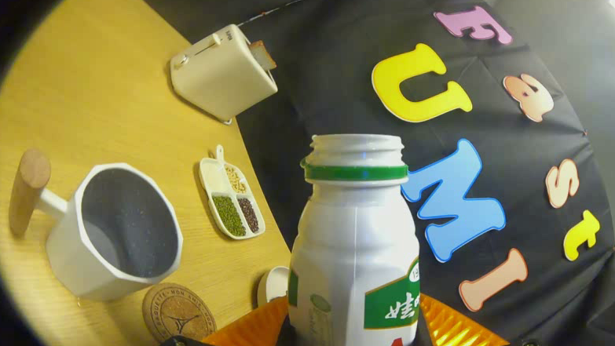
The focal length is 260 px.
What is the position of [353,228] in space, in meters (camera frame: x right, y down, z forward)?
(0.015, 0.021, 0.083)

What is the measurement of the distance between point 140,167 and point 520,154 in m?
0.959

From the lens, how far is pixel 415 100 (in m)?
0.738

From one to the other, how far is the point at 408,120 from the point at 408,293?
74.0 cm

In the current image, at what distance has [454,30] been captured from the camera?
2.507ft

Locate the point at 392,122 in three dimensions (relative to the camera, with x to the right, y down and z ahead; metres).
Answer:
(0.250, -0.179, 0.738)

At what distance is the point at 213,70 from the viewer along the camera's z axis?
0.438m

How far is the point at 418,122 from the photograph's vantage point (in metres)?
0.720

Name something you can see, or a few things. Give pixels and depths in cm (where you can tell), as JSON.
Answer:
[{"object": "toaster", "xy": [224, 71], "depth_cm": 45.8}, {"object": "table", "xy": [86, 97]}, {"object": "cup", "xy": [114, 234]}, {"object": "coaster", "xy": [178, 311]}, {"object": "uncapped bottle", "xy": [353, 278], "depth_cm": 7.8}]

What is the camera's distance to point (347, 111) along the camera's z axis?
2.551 ft

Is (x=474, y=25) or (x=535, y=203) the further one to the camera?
(x=474, y=25)

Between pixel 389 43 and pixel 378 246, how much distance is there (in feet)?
3.162

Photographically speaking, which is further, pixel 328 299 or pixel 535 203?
pixel 535 203

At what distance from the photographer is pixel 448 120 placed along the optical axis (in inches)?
27.52

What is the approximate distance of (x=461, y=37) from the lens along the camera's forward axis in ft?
2.467

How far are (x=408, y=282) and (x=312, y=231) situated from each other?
4.2cm

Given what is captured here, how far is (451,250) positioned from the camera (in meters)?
0.614

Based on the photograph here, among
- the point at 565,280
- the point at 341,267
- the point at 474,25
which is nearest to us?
the point at 341,267
